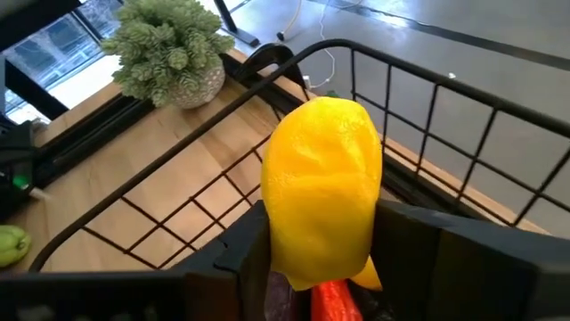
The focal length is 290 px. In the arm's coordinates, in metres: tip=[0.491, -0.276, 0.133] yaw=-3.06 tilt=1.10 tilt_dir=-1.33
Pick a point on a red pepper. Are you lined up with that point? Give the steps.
Red pepper: at (333, 307)
Spot straight below the gripper: (318, 210)
Offset right in the image ≈ -0.014 m (measured in the arm's xy plane; from this camera angle, the point appears right of the landing spot)
Offset up in the image ≈ -0.010 m
Image right, in the arm's axes = (cos(yaw), sin(yaw)) = (cos(-3.06), sin(-3.06)) = (-0.997, -0.082)
Image up, in the arm's axes = (-sin(yaw), cos(yaw)) = (0.082, -0.997)
Move = offset right × image right + offset up × image up = -0.014 × (-0.997, -0.082) + (-0.010) × (0.082, -0.997) = (0.013, 0.011) m
New position = tip + move = (0.491, -0.276) + (0.013, 0.011) = (0.504, -0.265) m
Distance to move = √(0.013² + 0.011²) = 0.017 m
Lined up (within 0.02 m)? 0.017 < 0.02, so yes
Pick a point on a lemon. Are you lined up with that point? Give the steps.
Lemon: at (321, 168)
Spot straight below the gripper: (318, 210)
Offset right in the image ≈ 0.007 m
Offset up in the image ≈ -0.001 m
Image right, in the arm's axes = (cos(yaw), sin(yaw)) = (cos(-3.06), sin(-3.06)) = (-0.997, -0.082)
Image up, in the arm's axes = (-sin(yaw), cos(yaw)) = (0.082, -0.997)
Move = offset right × image right + offset up × image up = 0.007 × (-0.997, -0.082) + (-0.001) × (0.082, -0.997) = (-0.007, 0.000) m
New position = tip + move = (0.491, -0.276) + (-0.007, 0.000) = (0.484, -0.276) m
Distance to move = √((-0.007)² + 0.000²) = 0.007 m
Lined up (within 0.02 m)? 0.007 < 0.02, so yes
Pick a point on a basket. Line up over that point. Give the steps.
Basket: at (416, 184)
Spot straight below the gripper: (318, 210)
Offset right in the image ≈ 0.058 m
Offset up in the image ≈ 0.079 m
Image right, in the arm's axes = (cos(yaw), sin(yaw)) = (cos(-3.06), sin(-3.06)) = (-0.997, -0.082)
Image up, in the arm's axes = (-sin(yaw), cos(yaw)) = (0.082, -0.997)
Move = offset right × image right + offset up × image up = 0.058 × (-0.997, -0.082) + 0.079 × (0.082, -0.997) = (-0.051, -0.084) m
New position = tip + move = (0.491, -0.276) + (-0.051, -0.084) = (0.440, -0.360) m
Distance to move = √((-0.051)² + (-0.084)²) = 0.098 m
Already lined up (within 0.02 m)? 0.098 ≥ 0.02, so no
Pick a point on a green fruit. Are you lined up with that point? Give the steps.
Green fruit: at (14, 237)
Spot straight below the gripper: (318, 210)
Offset right in the image ≈ -0.374 m
Offset up in the image ≈ 0.093 m (measured in the arm's xy plane; from this camera angle, the point appears below the landing spot)
Image right, in the arm's axes = (cos(yaw), sin(yaw)) = (cos(-3.06), sin(-3.06)) = (-0.997, -0.082)
Image up, in the arm's axes = (-sin(yaw), cos(yaw)) = (0.082, -0.997)
Move = offset right × image right + offset up × image up = -0.374 × (-0.997, -0.082) + 0.093 × (0.082, -0.997) = (0.381, -0.062) m
New position = tip + move = (0.491, -0.276) + (0.381, -0.062) = (0.872, -0.338) m
Distance to move = √(0.381² + (-0.062)²) = 0.386 m
Lined up (within 0.02 m)? 0.386 ≥ 0.02, so no
